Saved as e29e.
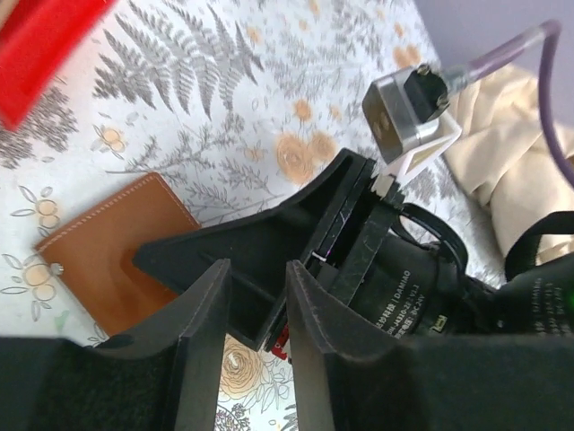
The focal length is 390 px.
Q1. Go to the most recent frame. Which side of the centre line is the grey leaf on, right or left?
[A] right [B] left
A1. [B] left

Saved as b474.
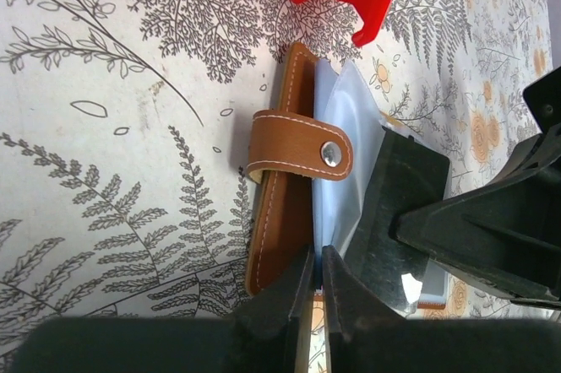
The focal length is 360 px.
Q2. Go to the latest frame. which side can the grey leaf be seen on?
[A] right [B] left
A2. [B] left

